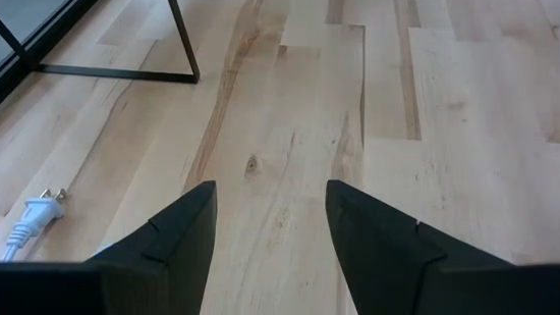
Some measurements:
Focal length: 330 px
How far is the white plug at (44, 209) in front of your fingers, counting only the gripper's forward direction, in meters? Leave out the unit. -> 0.104
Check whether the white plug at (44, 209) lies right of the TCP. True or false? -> False
